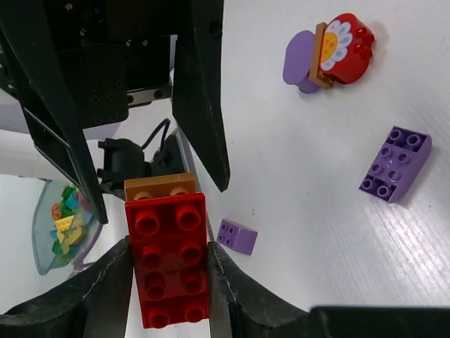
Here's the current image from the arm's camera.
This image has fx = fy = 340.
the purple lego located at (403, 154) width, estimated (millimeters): 36
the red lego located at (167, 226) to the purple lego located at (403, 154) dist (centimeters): 25.0
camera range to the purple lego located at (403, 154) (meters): 0.285
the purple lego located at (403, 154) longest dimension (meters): 0.060
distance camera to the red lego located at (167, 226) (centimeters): 13.6
